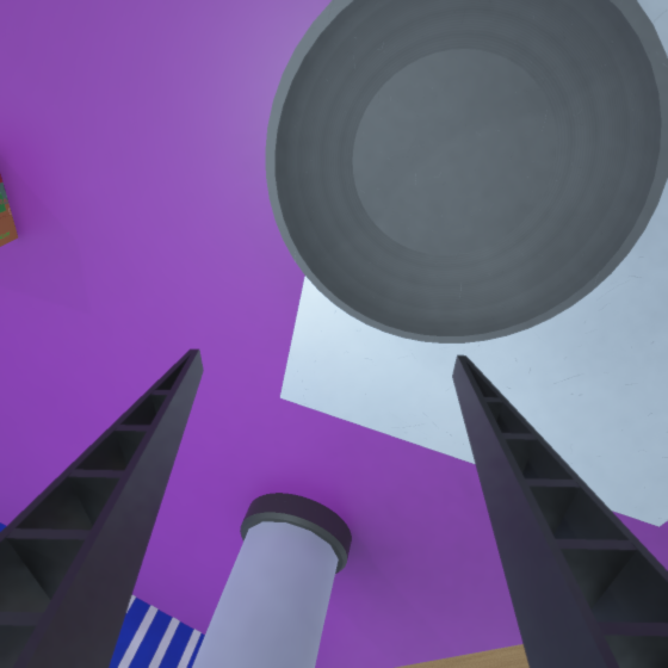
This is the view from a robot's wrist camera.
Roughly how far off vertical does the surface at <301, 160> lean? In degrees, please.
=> Roughly 35 deg.
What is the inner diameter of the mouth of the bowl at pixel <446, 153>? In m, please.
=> Roughly 0.12 m.
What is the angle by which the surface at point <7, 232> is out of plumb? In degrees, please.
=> Roughly 0 deg.
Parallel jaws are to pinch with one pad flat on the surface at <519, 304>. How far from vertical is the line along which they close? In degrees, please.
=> Roughly 66 deg.
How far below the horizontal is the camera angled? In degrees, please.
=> Roughly 52 deg.
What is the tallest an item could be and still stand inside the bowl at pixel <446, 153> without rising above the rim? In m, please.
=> Roughly 0.03 m.
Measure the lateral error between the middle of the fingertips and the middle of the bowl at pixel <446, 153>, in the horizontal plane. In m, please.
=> Roughly 0.05 m.
